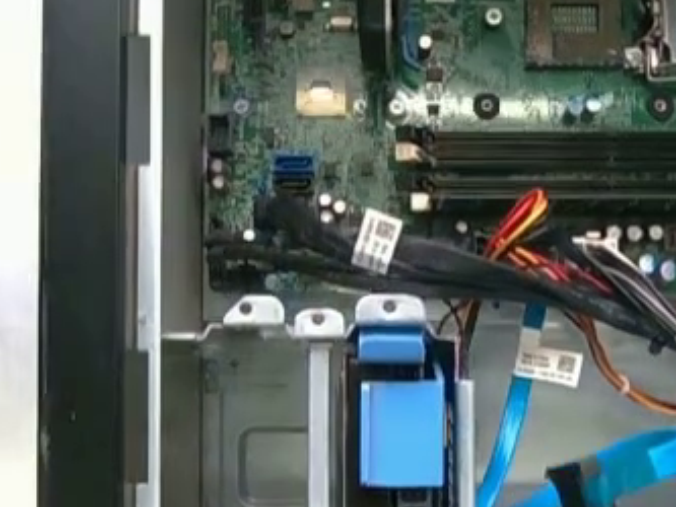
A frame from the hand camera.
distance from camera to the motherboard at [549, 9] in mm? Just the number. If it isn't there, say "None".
352

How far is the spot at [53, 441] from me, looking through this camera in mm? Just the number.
186

